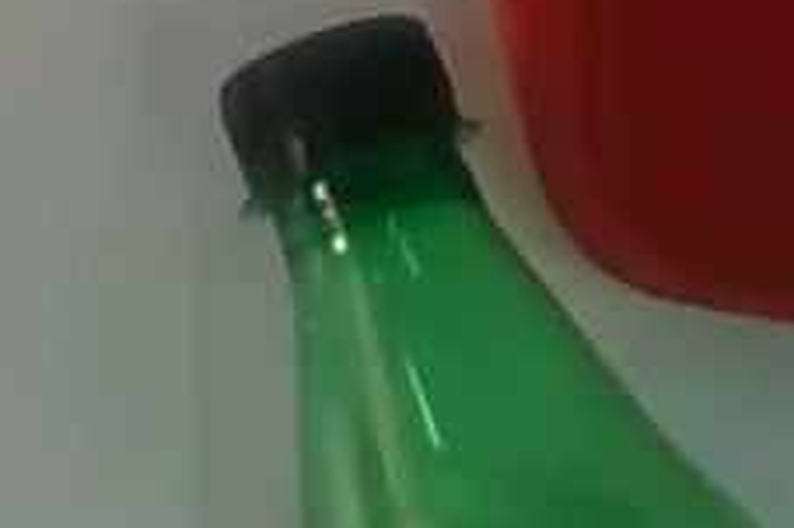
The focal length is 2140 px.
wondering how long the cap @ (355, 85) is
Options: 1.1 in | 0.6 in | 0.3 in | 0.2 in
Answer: 1.1 in
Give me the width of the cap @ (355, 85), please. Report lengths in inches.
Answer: 0.6 in
